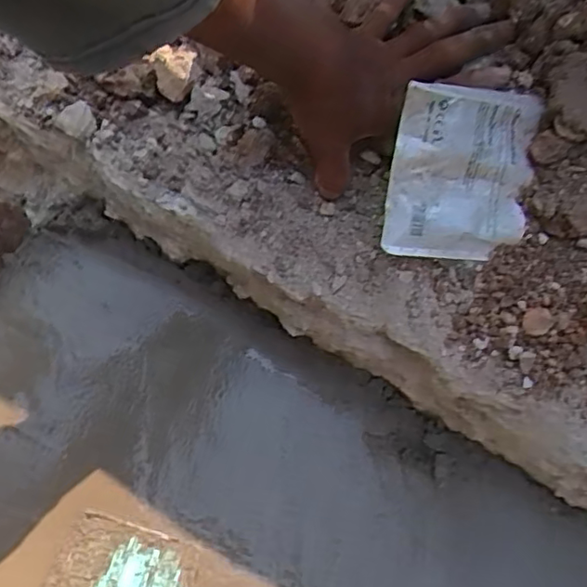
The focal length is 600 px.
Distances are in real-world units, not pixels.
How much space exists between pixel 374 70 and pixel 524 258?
0.528 ft

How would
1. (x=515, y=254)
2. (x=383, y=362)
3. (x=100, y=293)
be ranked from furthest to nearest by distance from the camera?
1. (x=100, y=293)
2. (x=383, y=362)
3. (x=515, y=254)

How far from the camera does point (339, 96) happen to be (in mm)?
402

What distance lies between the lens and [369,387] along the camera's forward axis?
1.513ft

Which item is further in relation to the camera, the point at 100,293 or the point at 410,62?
the point at 100,293

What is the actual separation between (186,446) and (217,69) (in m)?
0.289

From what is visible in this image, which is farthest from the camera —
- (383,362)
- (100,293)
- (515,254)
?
(100,293)

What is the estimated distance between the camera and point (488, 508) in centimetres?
42.2

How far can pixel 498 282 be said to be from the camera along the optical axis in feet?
1.312

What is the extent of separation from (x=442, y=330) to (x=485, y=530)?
0.142 meters

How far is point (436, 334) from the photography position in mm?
408

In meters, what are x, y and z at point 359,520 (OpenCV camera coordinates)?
(0.047, 0.160, 0.425)

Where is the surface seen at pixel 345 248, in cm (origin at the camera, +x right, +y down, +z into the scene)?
(3.8, -3.2, 43.2)

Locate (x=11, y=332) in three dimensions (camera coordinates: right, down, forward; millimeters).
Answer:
(-222, 31, 475)

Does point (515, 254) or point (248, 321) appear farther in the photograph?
point (248, 321)

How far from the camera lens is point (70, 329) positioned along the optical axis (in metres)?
0.478

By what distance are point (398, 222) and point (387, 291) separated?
2.03 inches

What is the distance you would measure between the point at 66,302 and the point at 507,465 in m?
0.362

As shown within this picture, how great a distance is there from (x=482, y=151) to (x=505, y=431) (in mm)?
190

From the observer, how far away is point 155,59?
0.481 metres

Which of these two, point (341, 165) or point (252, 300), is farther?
point (252, 300)

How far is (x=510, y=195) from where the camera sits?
0.397 meters

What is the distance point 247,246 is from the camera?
0.451 meters
